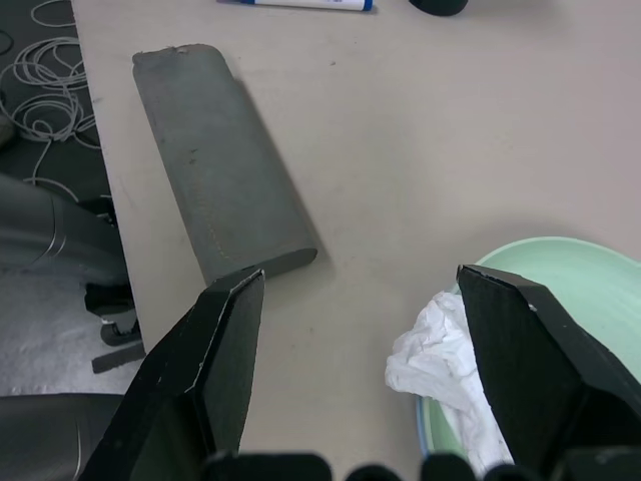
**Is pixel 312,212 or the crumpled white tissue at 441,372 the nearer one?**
Looks like the crumpled white tissue at 441,372.

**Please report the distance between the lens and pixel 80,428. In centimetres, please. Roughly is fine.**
Approximately 36 centimetres.

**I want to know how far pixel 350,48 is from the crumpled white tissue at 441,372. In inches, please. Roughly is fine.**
Estimated: 10 inches.

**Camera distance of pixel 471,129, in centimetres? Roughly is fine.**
It's about 30 centimetres away.

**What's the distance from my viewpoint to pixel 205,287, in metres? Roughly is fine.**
Maybe 0.21 metres.

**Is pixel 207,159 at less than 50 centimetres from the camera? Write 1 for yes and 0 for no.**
1

